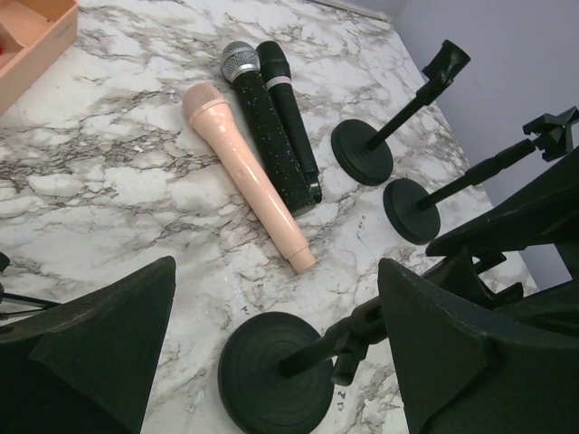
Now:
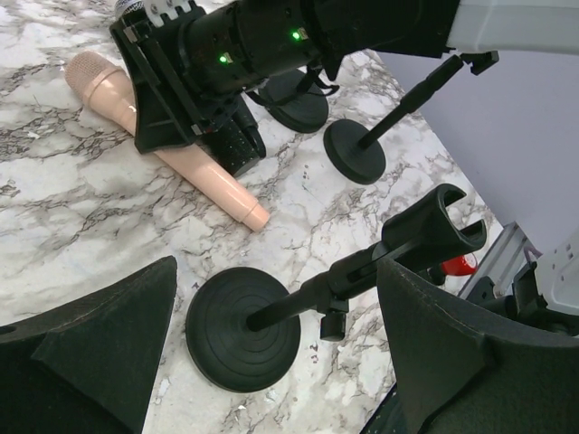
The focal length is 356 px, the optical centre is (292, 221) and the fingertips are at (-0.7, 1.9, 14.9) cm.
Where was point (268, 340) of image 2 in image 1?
[298, 389]
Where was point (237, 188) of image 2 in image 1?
[292, 226]
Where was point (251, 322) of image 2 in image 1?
[282, 366]
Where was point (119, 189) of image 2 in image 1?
[196, 207]
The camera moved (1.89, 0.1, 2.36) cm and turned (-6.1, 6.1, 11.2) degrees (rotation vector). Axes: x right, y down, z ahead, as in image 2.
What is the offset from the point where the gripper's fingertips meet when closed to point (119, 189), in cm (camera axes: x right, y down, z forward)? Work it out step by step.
Same point in image 1: (196, 207)
Lens distortion: small
With the camera's turn undone = (196, 207) rotated by (6.1, -6.1, -11.2) degrees = (149, 191)
Shift in x = 149 - 119 = 30 px
Pixels from centre = 149 - 292 = -143 px
Depth = (focal length · move right - pixels from centre · move ahead) / shift = (356 · 1.89 - (-143) · 2.36) / 30 = (672.84 - (-337.48)) / 30 = 1010.32 / 30 = 33.7 cm
Right of the camera = (x - centre x) · depth / focal length = (119 - 292) · 33.7 / 356 = -16.4 cm
Down from the camera = (y - centre y) · depth / focal length = (189 - 221) · 33.7 / 356 = -3.0 cm
From the fingertips = (right, down, depth) - fingertips = (-16.4, -3.0, 33.7) - (-0.7, 1.9, 14.9) = (-15.7, -4.9, 18.8) cm
Between the fingers? no
